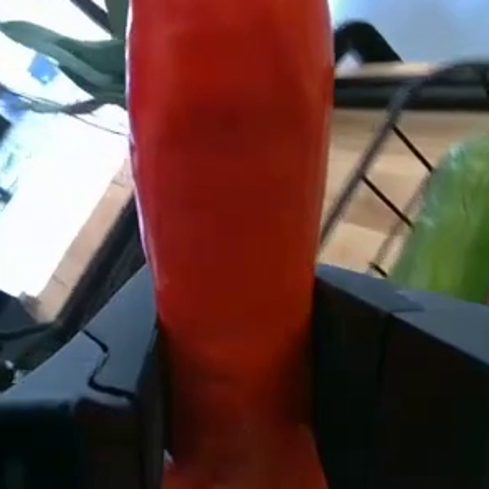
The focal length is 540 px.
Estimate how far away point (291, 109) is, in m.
0.070
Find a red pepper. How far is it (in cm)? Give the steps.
Pixel: (222, 142)
Edge pixels: (136, 191), (324, 191)
Span in pixels = 324 − 136 = 188 px
Actual span ≈ 2.7 cm
Depth = focal length × actual span / span in pixels = 540 × 2.7 / 188 = 7.8 cm
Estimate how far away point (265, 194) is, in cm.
7.3
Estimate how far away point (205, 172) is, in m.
0.072
